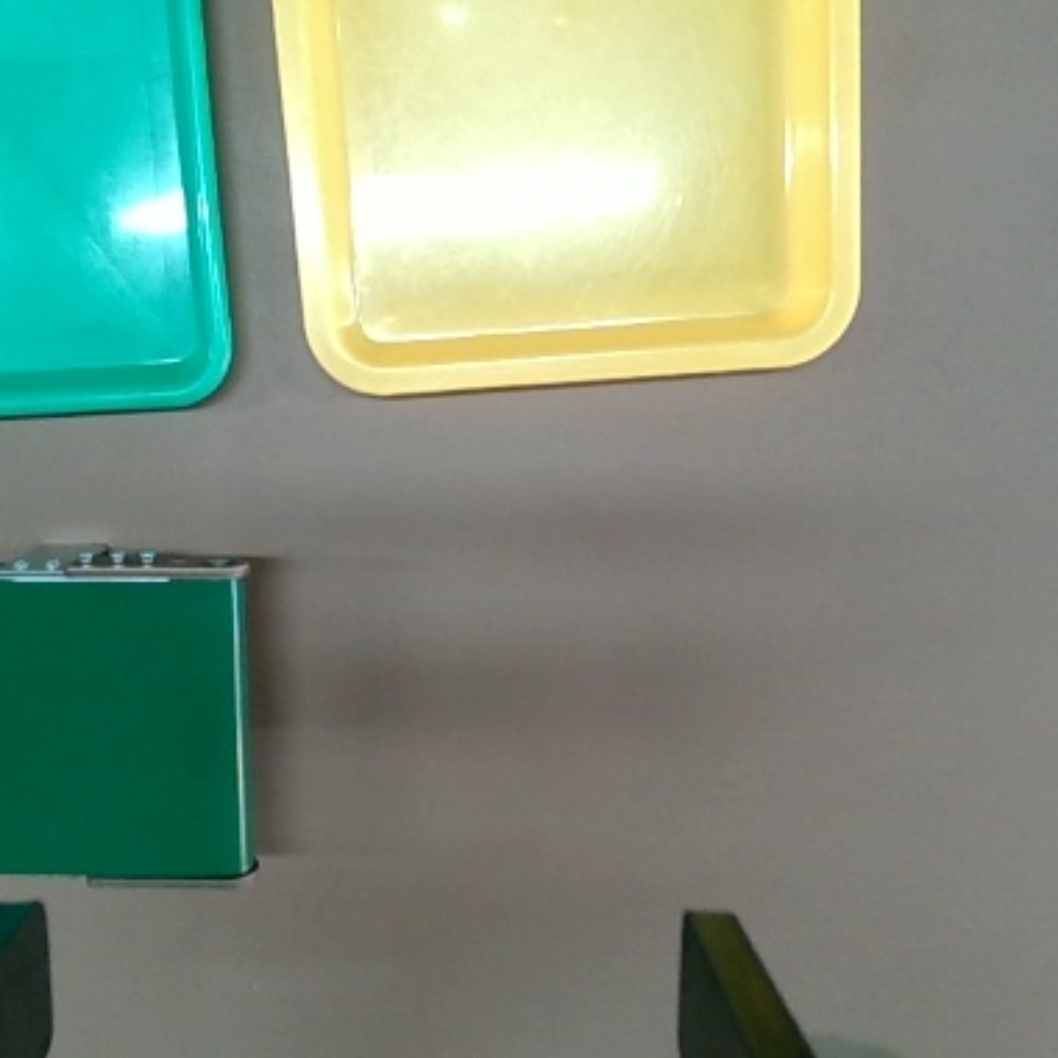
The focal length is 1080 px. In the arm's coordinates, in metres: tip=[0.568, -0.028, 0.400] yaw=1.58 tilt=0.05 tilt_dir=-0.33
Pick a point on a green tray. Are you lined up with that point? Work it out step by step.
Green tray: at (70, 686)
Going straight down, the gripper lands at: (431, 534)
Error right in the image ≈ -0.170 m
Error up in the image ≈ -0.060 m
Image right, in the arm's axes = (cos(yaw), sin(yaw)) = (cos(1.58), sin(1.58)) = (-0.009, 1.000)
Image up, in the arm's axes = (-sin(yaw), cos(yaw)) = (-1.000, -0.009)
Move = error right · image right + error up · image up = -0.170 · (-0.009, 1.000) + (-0.060) · (-1.000, -0.009) = (0.062, -0.169) m
Goal = tip + move = (0.568, -0.028) + (0.062, -0.169) = (0.630, -0.197) m
Distance to move = √(0.062² + (-0.169)²) = 0.180 m
Lined up (within 0.02 m)? 0.180 ≥ 0.02, so no
